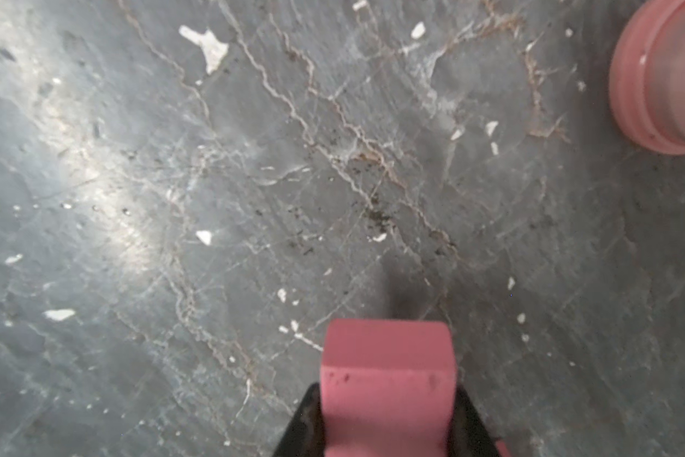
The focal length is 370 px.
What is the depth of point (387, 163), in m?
0.107
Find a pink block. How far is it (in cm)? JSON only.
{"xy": [388, 363], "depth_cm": 7.6}
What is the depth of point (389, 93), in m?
0.103
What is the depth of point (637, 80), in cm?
9.4
